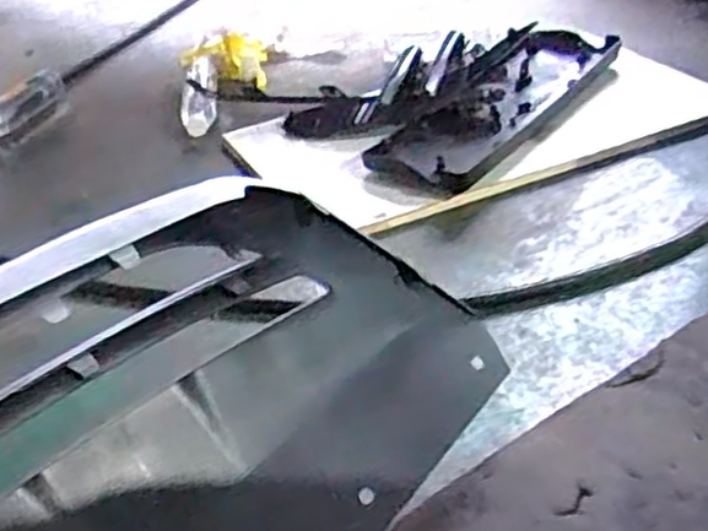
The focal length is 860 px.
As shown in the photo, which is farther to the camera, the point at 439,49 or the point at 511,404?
the point at 439,49

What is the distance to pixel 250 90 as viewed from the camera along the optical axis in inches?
54.44

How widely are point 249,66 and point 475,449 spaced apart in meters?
0.904

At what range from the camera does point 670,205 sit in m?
1.082

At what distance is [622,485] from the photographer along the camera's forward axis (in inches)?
27.72

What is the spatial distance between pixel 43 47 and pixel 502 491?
1.421 metres

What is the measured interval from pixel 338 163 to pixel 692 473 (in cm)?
63.8

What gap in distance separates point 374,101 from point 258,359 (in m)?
0.727

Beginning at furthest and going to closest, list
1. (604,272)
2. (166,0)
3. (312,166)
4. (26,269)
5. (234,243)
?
(166,0) → (312,166) → (604,272) → (234,243) → (26,269)

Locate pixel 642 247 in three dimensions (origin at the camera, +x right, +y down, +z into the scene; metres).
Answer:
(0.308, -0.021, 0.969)

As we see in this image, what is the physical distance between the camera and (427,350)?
28.63 inches

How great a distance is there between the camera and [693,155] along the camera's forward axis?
119.4cm

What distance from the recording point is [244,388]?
629 millimetres

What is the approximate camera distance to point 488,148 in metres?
1.159

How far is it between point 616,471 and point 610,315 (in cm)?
22.8

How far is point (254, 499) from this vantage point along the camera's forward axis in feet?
1.981

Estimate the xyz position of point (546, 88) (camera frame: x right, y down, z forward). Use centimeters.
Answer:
(28.2, -26.3, 130.5)

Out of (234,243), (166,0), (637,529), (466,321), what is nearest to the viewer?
(234,243)

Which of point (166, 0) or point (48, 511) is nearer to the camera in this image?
point (48, 511)

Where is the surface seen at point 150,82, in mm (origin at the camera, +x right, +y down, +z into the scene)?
(-403, -362, 1655)

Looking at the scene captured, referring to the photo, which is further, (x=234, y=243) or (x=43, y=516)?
(x=234, y=243)

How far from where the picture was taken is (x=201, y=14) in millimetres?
1910

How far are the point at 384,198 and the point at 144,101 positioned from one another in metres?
0.728
